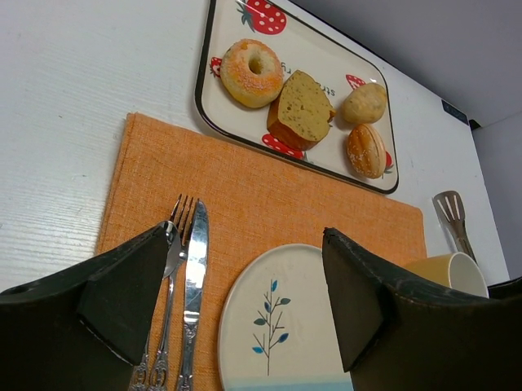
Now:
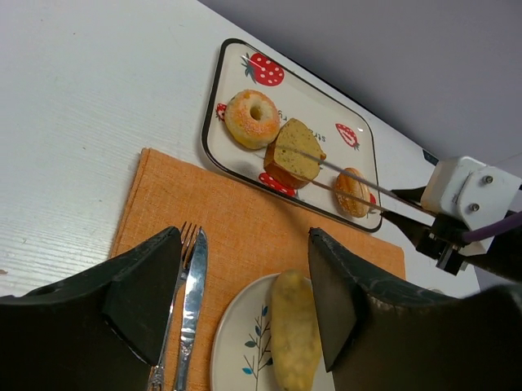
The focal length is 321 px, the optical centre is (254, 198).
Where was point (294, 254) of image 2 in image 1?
[303, 222]
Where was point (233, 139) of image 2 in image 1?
[231, 98]
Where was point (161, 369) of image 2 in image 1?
[164, 354]
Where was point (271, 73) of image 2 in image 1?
[271, 20]
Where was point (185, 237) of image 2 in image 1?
[182, 211]
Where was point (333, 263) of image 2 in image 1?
on the gripper
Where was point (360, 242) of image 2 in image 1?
[375, 205]
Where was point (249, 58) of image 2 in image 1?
[246, 2]
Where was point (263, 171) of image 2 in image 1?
[266, 132]
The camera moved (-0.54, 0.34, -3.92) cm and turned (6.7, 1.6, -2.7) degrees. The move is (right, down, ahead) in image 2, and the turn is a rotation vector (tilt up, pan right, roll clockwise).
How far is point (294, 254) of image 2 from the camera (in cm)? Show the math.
Match in image 1: (303, 222)
Lens distortion: small
Without the rotation = (303, 222) rotated by (-6.7, -1.6, 2.7) degrees = (292, 262)
Shift in y = 262 - 254 = 8 px, too small to triangulate
Estimated depth ≈ 43.1 cm
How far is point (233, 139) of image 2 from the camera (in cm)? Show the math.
Match in image 1: (231, 98)
Lens distortion: small
Without the rotation = (231, 98) rotated by (-6.7, -1.6, 2.7) degrees = (227, 137)
Shift in x = 227 - 233 = -6 px, too small to triangulate
Estimated depth ≈ 45.8 cm
